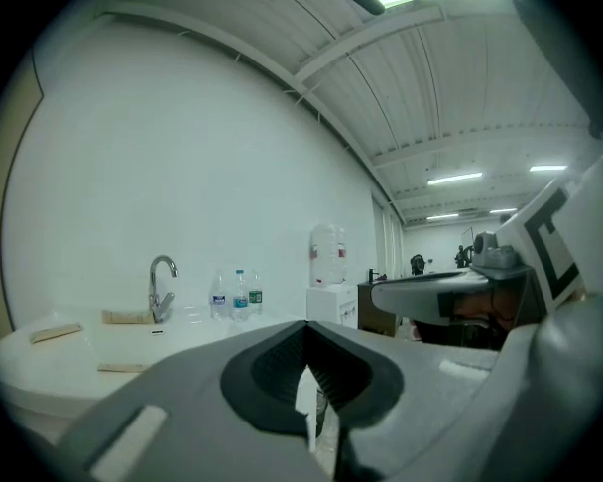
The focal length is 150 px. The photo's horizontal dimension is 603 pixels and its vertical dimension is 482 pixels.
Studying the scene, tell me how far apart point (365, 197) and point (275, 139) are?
183.5cm

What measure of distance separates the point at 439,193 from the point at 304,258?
4.38 metres

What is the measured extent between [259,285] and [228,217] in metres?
0.39

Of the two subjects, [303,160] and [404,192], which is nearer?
[303,160]

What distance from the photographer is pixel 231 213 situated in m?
0.77

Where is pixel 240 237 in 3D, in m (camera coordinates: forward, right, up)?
(0.792, -0.336, 0.020)

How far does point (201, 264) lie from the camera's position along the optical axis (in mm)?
630

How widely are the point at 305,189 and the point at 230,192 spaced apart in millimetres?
662

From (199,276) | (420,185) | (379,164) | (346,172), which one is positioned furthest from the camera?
(420,185)

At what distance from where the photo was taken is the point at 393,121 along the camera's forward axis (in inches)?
62.42

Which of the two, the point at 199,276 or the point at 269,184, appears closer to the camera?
the point at 199,276

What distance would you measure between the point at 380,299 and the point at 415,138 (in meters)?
2.95

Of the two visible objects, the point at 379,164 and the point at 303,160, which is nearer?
the point at 303,160

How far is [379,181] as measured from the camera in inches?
110.82

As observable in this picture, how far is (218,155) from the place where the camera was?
0.73 metres

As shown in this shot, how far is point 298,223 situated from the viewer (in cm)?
113.4

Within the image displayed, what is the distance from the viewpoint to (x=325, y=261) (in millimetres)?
1076

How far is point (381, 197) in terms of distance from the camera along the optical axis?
3205 mm

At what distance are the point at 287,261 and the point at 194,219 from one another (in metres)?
0.61

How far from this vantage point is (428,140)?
1.73 metres

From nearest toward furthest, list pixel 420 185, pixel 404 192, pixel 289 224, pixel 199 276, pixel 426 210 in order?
pixel 199 276 → pixel 289 224 → pixel 420 185 → pixel 404 192 → pixel 426 210

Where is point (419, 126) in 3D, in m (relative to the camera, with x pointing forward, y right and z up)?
(1.542, 1.711, 1.711)

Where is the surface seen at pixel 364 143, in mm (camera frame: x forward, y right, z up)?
(2107, 1022, 1615)
